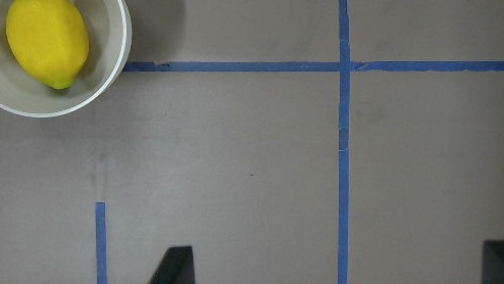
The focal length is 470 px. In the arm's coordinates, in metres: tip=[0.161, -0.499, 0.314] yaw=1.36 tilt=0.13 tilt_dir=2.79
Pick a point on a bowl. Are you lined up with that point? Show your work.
Bowl: at (3, 83)
Where the gripper would land: (310, 148)
Offset right in the image ≈ -0.278 m
Offset up in the image ≈ 0.071 m
Image right, in the arm's axes = (cos(yaw), sin(yaw)) = (cos(1.36), sin(1.36)) = (0.209, 0.978)
Image up, in the arm's axes = (-sin(yaw), cos(yaw)) = (-0.978, 0.209)
Move = offset right × image right + offset up × image up = -0.278 × (0.209, 0.978) + 0.071 × (-0.978, 0.209) = (-0.128, -0.257) m
New position = tip + move = (0.161, -0.499) + (-0.128, -0.257) = (0.033, -0.756) m
Distance to move = √((-0.128)² + (-0.257)²) = 0.287 m
Lined up (within 0.02 m)? 0.287 ≥ 0.02, so no
